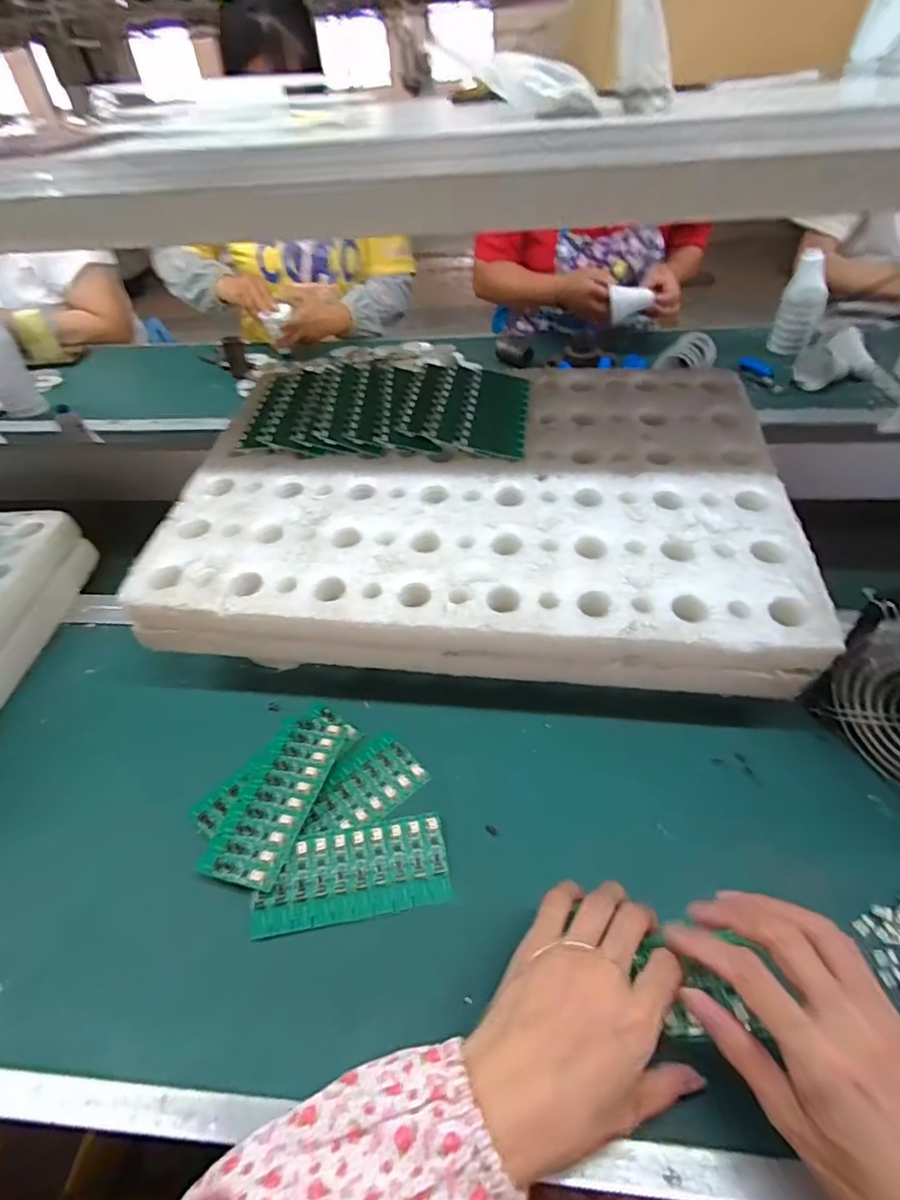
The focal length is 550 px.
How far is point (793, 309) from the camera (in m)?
0.935
